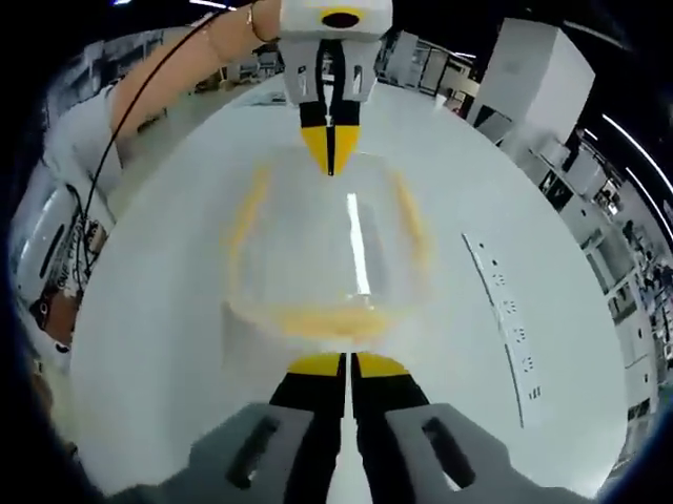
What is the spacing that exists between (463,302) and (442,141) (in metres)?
0.562

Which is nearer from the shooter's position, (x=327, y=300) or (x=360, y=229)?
(x=327, y=300)

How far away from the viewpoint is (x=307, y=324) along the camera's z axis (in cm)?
18.9

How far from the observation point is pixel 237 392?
14.0 cm

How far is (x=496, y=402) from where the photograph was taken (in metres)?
0.155

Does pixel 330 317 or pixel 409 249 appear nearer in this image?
pixel 330 317

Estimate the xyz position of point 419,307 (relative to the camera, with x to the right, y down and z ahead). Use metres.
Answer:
(0.074, 0.054, 0.218)

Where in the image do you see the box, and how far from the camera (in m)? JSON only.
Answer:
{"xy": [321, 257], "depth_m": 0.237}

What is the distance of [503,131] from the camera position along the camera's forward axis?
1.049 m

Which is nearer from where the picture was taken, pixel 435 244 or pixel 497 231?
pixel 435 244

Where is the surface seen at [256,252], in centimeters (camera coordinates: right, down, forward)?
(-10.0, -0.3, 22.7)

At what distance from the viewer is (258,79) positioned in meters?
3.840

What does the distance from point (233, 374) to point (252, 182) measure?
265 mm

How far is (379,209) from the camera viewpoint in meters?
0.304

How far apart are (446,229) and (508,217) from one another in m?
0.211

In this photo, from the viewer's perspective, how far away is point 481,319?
0.716 feet

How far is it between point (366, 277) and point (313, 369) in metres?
0.150

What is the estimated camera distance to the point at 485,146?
0.719 meters
